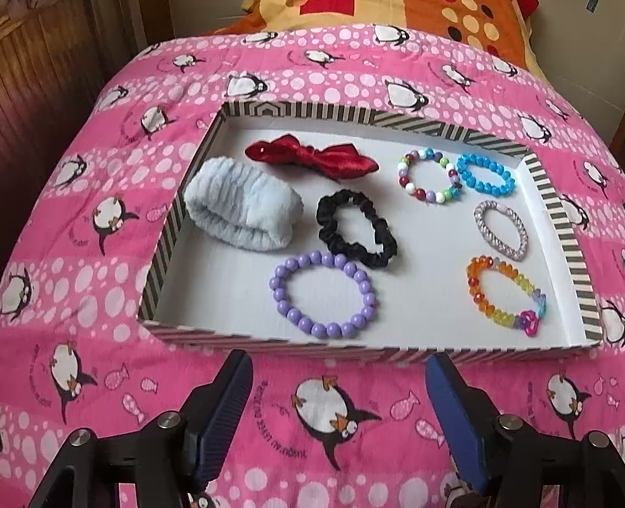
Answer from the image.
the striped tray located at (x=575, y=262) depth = 216 millimeters
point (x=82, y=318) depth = 200 millimeters
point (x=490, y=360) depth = 190 millimeters
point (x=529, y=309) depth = 222 millimeters
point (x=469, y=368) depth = 196 millimeters
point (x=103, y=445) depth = 64 millimeters
